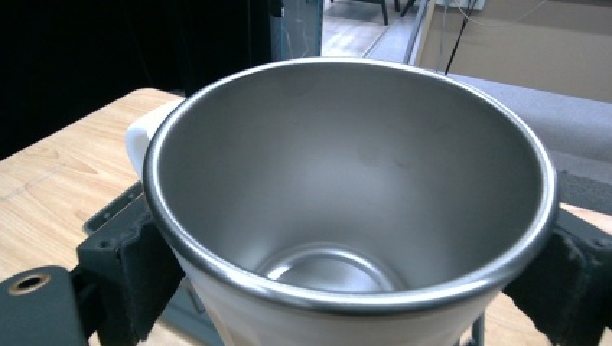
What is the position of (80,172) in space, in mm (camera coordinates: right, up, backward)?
(-275, 0, -380)

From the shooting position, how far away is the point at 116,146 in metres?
0.419

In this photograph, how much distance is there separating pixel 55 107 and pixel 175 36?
518 mm

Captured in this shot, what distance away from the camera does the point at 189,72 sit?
137.2 cm

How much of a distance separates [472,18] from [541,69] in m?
0.340

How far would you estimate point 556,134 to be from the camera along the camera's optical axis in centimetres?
160.1

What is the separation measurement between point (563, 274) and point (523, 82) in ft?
4.933

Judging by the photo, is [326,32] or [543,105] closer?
[543,105]

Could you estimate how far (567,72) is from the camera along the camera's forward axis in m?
1.182

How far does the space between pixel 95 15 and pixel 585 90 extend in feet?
5.858

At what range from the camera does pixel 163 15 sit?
1.242 metres

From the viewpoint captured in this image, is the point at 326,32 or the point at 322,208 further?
the point at 326,32

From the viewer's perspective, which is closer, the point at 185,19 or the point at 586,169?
the point at 185,19

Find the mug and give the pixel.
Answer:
(347,202)

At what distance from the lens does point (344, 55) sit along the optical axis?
7.487ft

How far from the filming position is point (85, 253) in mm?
60

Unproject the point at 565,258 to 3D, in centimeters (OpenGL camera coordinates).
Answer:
(5.2, -1.7, -6.3)

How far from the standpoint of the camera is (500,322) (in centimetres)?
25.2
